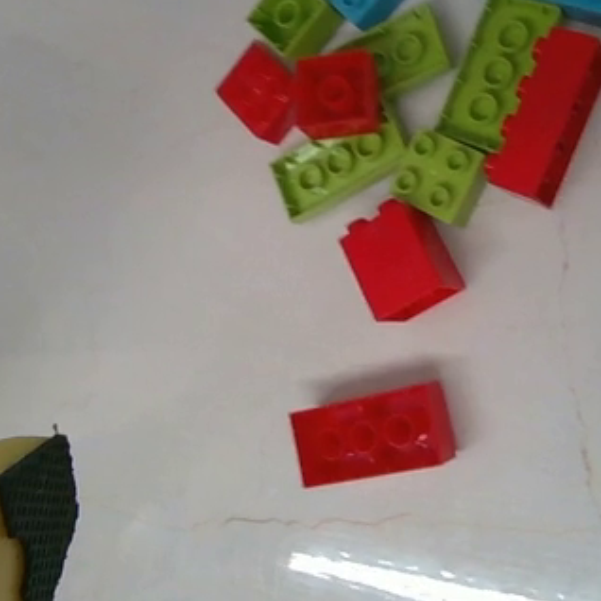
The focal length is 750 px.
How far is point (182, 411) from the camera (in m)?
0.371
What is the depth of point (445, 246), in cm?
31.5
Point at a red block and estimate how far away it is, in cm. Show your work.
Position in the image: (384, 433)
Endpoints: (296, 452), (448, 420)
Size in pixels = √((448 − 296)² + (452 − 420)²) = 155 px
Physical size ≈ 6.7 cm
Depth = focal length × physical size / size in pixels = 750 × 6.7 / 155 = 32.4 cm
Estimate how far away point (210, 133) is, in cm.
38.5
